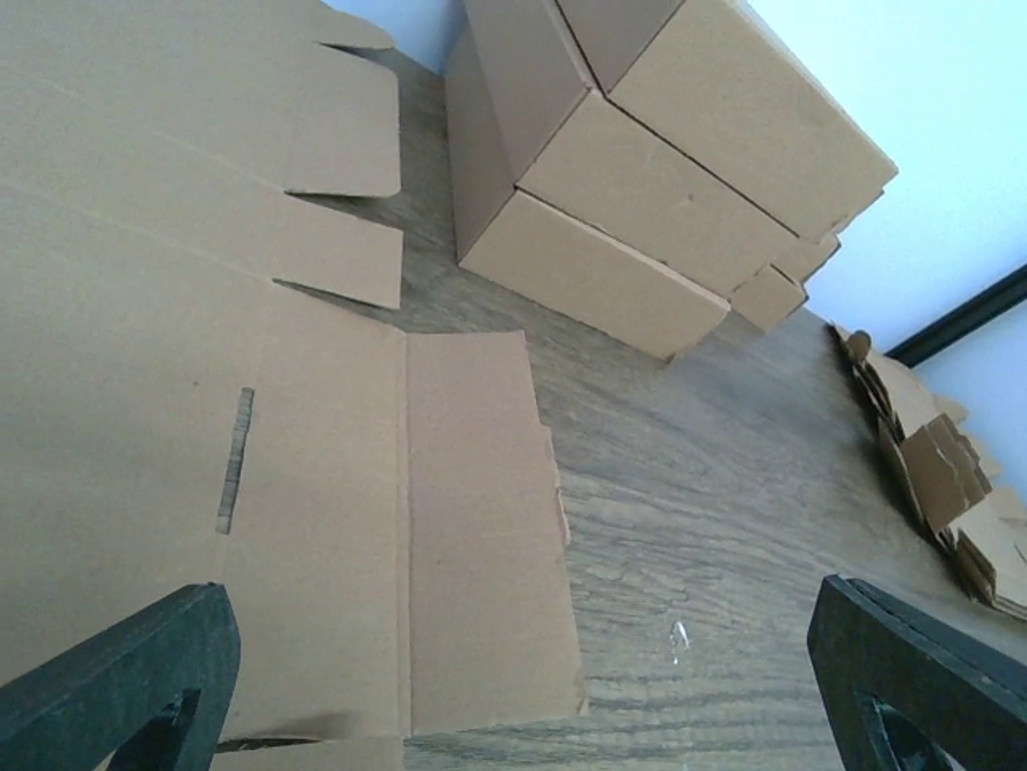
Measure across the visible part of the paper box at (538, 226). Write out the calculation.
True size ≈ 22.2 cm
Edge pixels: (449, 133), (665, 358)
Apparent size = √((665 - 449)² + (358 - 133)²) = 312 px
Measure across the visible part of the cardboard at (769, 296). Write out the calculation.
True size ≈ 5.1 cm
Edge pixels: (748, 318), (788, 278)
Apparent size = √((788 - 748)² + (318 - 278)²) = 57 px
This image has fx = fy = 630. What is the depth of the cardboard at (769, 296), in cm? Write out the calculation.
Distance = focal length × true size / apparent size = 630 × 5.1 / 57 = 56.4 cm
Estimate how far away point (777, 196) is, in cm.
35.5
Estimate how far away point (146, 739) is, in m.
0.080
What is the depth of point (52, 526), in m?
0.172
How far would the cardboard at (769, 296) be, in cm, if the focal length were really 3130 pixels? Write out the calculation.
Distance = focal length × true size / apparent size = 3130 × 5.1 / 57 = 280.1 cm
